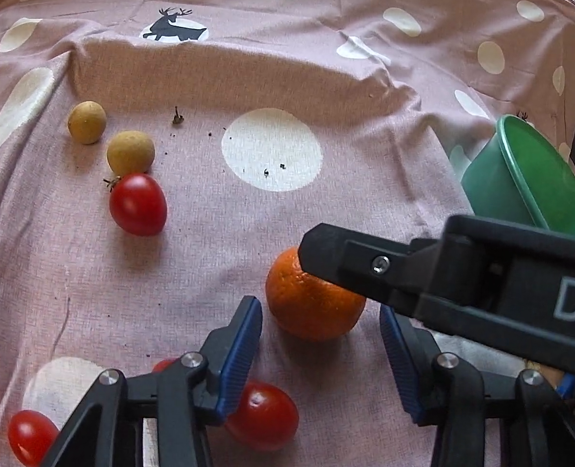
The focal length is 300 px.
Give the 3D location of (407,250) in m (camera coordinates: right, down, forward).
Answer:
(0.031, 0.004, 0.073)

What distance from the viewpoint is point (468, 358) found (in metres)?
0.13

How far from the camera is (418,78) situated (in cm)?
30.6

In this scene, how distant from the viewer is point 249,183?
165 mm

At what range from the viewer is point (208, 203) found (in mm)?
152

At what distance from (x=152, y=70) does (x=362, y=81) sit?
155 millimetres

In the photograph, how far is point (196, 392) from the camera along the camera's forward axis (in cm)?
7.1

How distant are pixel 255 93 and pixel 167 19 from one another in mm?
158

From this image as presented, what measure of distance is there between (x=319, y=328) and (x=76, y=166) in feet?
0.51

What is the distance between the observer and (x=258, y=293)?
0.14m

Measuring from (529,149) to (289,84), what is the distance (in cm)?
24.1

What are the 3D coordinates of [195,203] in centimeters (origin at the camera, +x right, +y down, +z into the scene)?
(-4.9, -1.5, 15.0)

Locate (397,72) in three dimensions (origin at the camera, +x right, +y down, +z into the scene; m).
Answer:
(0.115, -0.176, 0.271)

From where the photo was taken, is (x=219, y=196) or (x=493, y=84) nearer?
(x=219, y=196)

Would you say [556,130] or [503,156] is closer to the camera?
[503,156]

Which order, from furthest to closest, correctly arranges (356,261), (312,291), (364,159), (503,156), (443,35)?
(443,35), (364,159), (503,156), (312,291), (356,261)

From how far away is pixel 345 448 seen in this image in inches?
4.23

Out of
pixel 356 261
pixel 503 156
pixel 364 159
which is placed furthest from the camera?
pixel 364 159

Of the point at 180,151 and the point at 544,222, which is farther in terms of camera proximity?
the point at 180,151

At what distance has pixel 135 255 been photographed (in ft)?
0.42

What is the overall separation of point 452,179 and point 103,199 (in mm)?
214

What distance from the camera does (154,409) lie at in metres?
0.07
